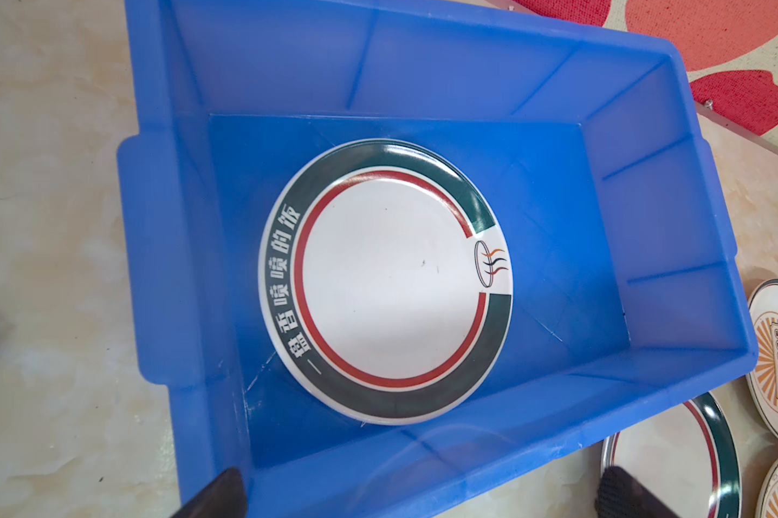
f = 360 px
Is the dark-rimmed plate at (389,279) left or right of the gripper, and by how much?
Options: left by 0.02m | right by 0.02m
left by 0.02m

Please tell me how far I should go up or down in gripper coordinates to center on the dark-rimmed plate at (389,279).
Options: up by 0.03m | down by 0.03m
down by 0.03m

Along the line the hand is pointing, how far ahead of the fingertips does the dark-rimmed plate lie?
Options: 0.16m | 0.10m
0.16m

